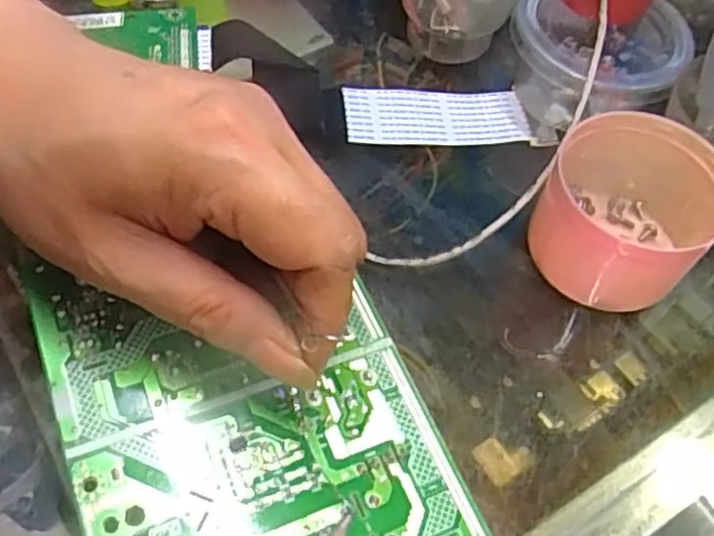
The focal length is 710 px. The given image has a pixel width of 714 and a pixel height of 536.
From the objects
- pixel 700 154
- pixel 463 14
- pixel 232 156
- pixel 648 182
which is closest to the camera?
pixel 232 156

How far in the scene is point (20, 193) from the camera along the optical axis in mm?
200

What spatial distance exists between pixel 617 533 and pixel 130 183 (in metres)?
0.195

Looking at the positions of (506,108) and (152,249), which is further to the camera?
(506,108)

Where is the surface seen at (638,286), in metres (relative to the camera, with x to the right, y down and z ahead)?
(0.106, 0.007, 0.270)

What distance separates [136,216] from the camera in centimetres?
19.7

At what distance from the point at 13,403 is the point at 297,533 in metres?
0.230

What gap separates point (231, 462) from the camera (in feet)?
0.727

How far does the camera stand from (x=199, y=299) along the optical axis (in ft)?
0.667

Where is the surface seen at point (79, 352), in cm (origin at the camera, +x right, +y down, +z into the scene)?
(-9.2, 2.8, 23.2)

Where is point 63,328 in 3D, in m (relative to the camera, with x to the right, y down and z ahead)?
(-0.099, 0.021, 0.237)

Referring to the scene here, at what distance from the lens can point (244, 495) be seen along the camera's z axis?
0.217 meters

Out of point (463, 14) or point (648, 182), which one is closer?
point (648, 182)

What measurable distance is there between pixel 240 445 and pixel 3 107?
12.4 centimetres

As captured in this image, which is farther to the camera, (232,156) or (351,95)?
(351,95)

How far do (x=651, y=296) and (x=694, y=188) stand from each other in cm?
5.6

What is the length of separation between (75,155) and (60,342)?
0.075 m

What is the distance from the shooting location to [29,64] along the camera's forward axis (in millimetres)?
206

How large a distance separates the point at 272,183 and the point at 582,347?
0.797 ft

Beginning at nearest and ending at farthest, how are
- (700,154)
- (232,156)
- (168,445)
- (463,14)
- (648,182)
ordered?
(232,156) < (168,445) < (700,154) < (648,182) < (463,14)

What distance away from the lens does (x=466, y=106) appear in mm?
345

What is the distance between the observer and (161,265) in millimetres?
202

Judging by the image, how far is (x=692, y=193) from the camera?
30.3cm
